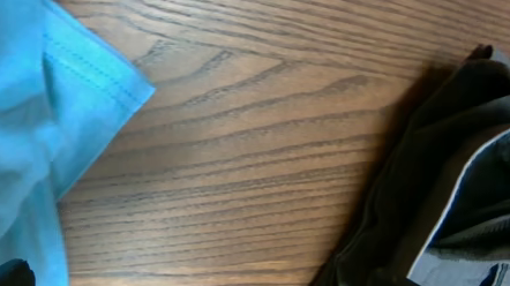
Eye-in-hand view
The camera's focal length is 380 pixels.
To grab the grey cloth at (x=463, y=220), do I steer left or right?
Right.
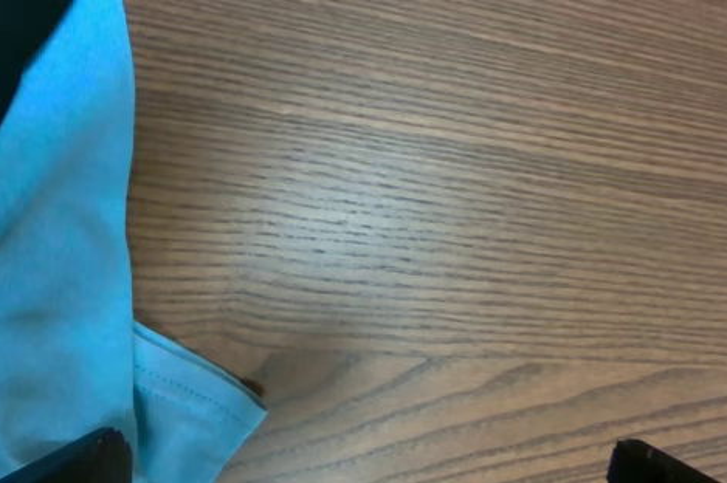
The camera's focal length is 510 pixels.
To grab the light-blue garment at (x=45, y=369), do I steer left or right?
Left.
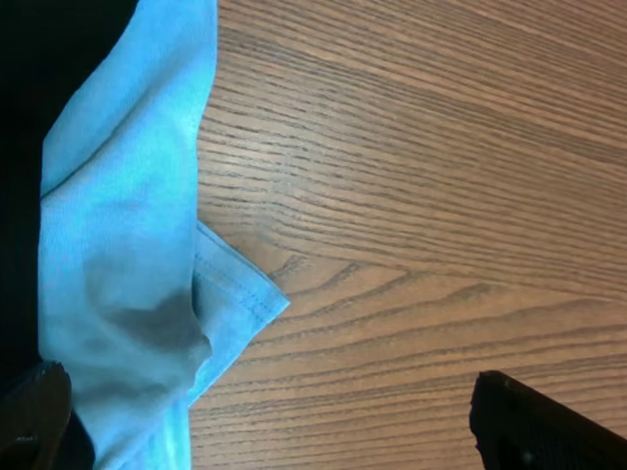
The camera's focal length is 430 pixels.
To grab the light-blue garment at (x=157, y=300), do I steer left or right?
Left.
